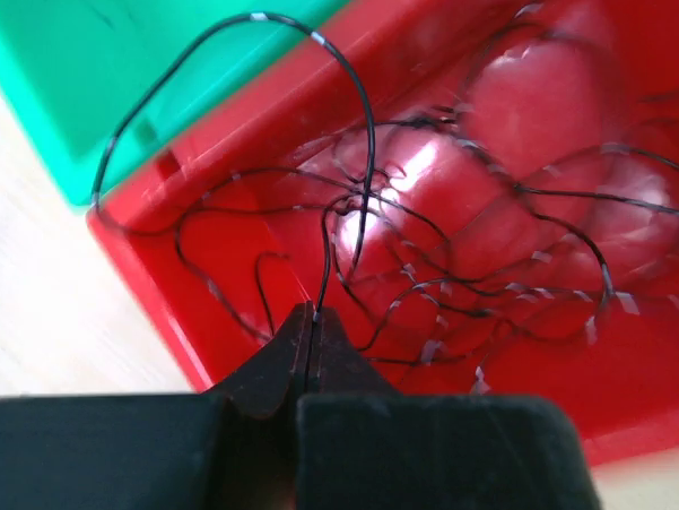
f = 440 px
<question>Compute the depth of the red bin at x=196, y=314 in camera coordinates. [cm] Roughly is fine. Number only.</question>
<answer>13</answer>
<question>Compute the depth of the surface at x=22, y=349 in camera coordinates. [cm] Roughly is fine. Number only.</question>
<answer>26</answer>
<question>Compute the depth of the surface at x=76, y=352 in camera coordinates. [cm] Roughly is fine. Number only.</question>
<answer>24</answer>
<question>Compute the depth of the surface at x=435, y=269 in camera coordinates. [cm] Roughly is fine. Number only.</question>
<answer>17</answer>
